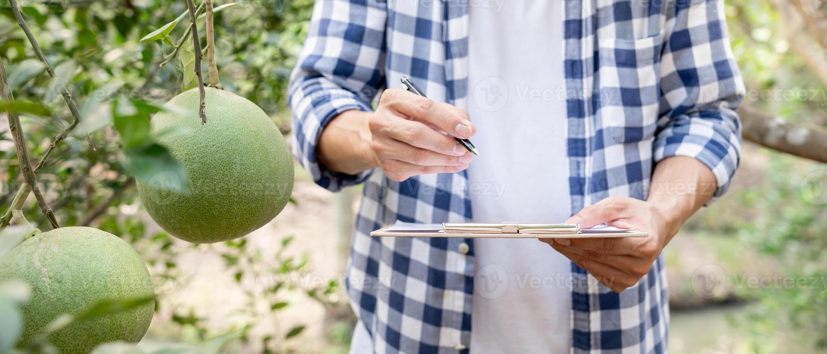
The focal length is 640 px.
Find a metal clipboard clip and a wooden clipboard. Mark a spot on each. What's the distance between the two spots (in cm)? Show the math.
Metal clipboard clip: at (514, 228), depth ~ 65.4 cm
Wooden clipboard: at (499, 236), depth ~ 63.1 cm
Difference in the image plane ~ 1.8 cm
Depth difference = 65.4 - 63.1 = 2.3 cm
Total distance = sqrt(difference in the image plane**2 + depth difference**2) = sqrt(1.8**2 + 2.3**2) = 2.9 cm
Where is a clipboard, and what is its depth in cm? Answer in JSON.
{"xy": [499, 231], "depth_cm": 64.9}
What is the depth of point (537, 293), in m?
0.968
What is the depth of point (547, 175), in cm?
97.9
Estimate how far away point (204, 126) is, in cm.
48.4
